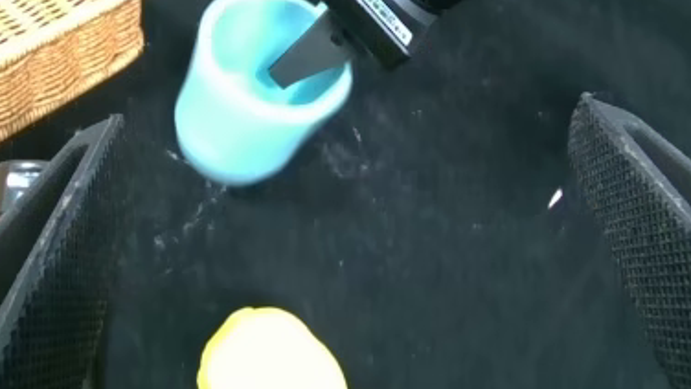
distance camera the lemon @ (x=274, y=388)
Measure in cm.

About 26.2 cm

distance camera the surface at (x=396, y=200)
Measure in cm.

About 39.0 cm

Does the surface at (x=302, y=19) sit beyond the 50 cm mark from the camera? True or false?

False

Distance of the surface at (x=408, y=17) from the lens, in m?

About 0.265 m

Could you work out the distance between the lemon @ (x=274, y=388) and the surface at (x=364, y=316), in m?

About 0.094 m

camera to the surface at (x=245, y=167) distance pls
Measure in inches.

About 12.6 in

